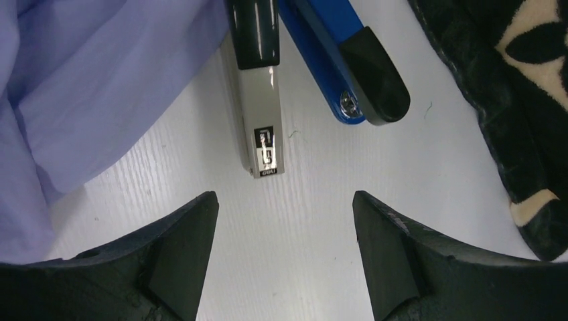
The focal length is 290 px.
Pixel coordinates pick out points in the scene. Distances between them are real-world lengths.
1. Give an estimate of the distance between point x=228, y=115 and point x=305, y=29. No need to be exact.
9 centimeters.
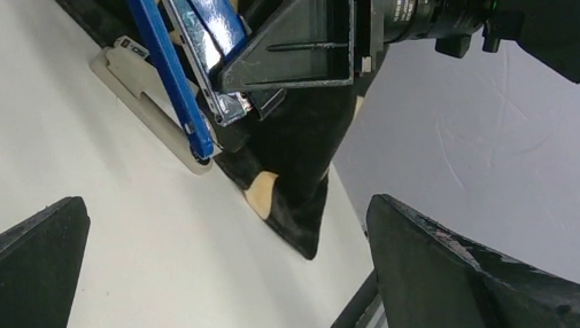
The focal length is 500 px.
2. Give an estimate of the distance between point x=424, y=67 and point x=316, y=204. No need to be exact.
29 centimeters.
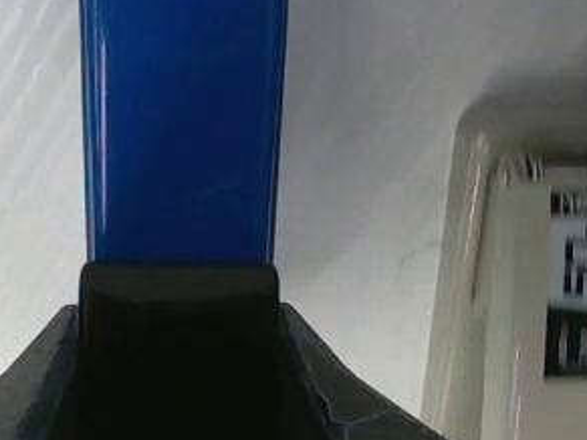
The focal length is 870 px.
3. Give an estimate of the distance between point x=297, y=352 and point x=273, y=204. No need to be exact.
2 centimeters.
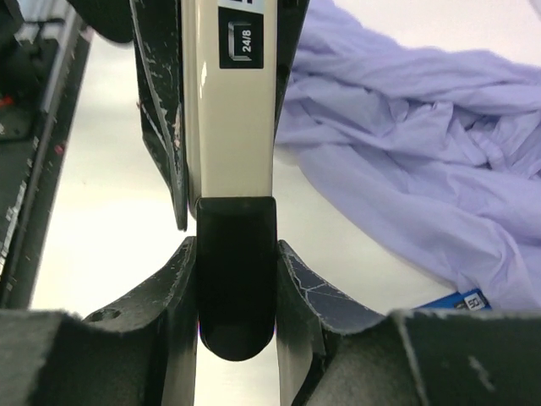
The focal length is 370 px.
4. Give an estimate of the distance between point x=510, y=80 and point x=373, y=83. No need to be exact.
17 centimeters.
